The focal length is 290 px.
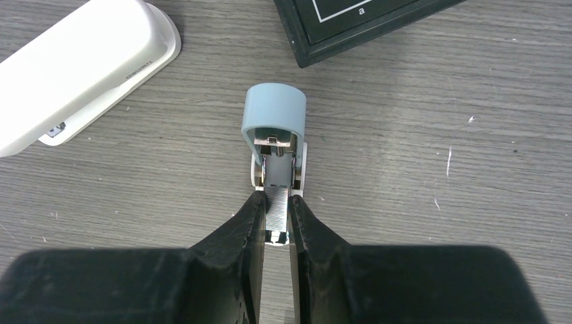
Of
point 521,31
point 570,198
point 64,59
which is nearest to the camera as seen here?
point 64,59

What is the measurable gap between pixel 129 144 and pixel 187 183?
4.2cm

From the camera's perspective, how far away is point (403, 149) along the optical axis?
0.533ft

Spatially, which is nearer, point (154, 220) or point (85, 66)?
point (85, 66)

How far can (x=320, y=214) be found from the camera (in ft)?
0.582

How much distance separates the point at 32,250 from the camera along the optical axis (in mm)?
202

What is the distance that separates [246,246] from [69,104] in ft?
0.360

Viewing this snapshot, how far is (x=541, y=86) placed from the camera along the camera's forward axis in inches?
5.82

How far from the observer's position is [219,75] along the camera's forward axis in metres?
0.159

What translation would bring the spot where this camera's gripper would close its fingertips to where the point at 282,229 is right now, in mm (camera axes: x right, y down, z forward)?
(3, 18, 15)

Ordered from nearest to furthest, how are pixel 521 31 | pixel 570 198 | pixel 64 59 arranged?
pixel 64 59 < pixel 521 31 < pixel 570 198

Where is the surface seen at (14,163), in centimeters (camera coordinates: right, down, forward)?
(-17.1, -0.2, 18.4)

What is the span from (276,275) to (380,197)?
84 millimetres

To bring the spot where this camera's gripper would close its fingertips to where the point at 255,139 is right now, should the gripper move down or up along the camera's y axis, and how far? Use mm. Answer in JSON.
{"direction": "up", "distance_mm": 28}

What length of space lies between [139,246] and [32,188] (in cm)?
7.8

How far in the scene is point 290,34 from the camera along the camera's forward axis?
0.131 meters

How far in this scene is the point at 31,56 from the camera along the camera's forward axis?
0.121 m

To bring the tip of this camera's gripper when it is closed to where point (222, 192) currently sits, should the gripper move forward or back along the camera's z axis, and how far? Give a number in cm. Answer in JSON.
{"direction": "forward", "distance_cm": 2.9}

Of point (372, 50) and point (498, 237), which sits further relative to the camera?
point (498, 237)

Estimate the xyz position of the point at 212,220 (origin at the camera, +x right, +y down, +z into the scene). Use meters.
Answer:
(-0.045, 0.035, 0.184)

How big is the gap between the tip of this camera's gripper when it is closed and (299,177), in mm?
17

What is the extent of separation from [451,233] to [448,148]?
53 mm

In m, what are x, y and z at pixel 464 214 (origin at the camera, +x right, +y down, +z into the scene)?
(0.107, 0.029, 0.170)

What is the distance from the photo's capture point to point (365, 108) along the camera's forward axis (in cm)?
15.8

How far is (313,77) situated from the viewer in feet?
0.511

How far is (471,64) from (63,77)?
193 millimetres
